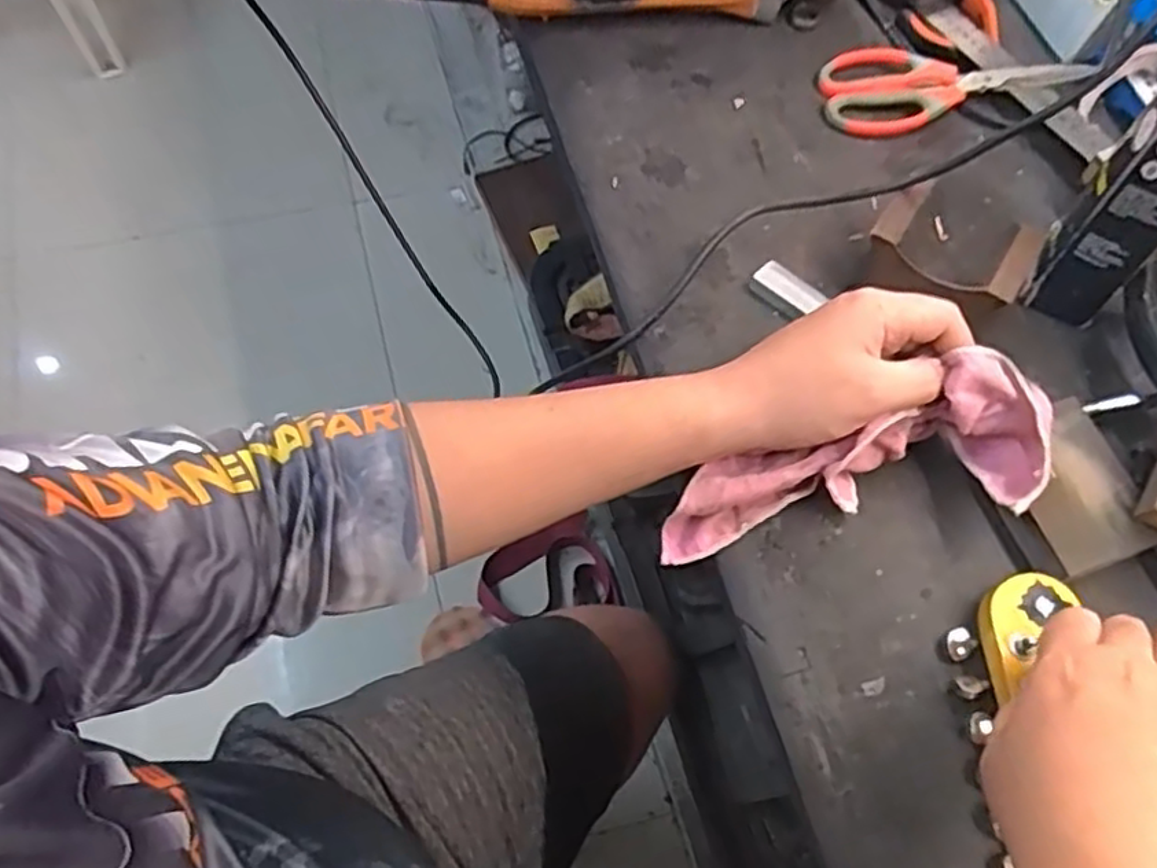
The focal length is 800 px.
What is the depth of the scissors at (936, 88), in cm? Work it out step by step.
Edge pixels: (815, 77), (1089, 77)
True span parallel to the image plane ≈ 20.8 cm
Span in the image = 1089 - 815 = 274 px
Depth = focal length * true span / span in the image = 800 * 20.8 / 274 = 60.7 cm
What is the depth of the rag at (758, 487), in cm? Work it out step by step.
Edge pixels: (666, 520), (1052, 460)
True span parallel to the image plane ≈ 22.8 cm
Span in the image = sqrt((1052 - 666)^2 + (520 - 460)^2) = 391 px
Depth = focal length * true span / span in the image = 800 * 22.8 / 391 = 46.6 cm
